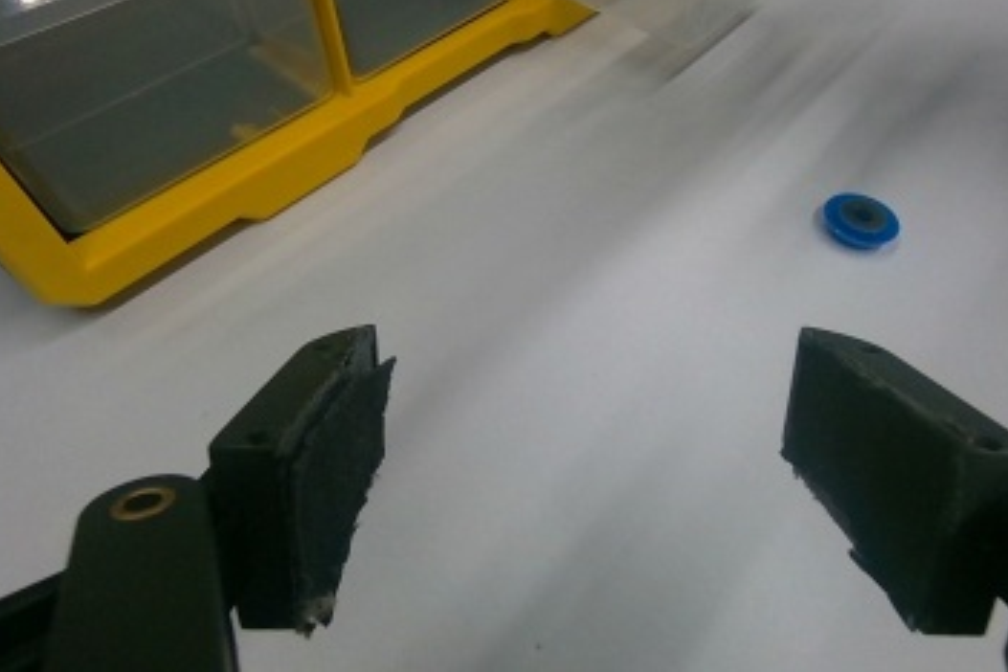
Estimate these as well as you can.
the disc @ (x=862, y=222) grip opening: 3.0 cm
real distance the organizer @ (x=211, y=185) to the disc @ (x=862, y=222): 25.5 cm
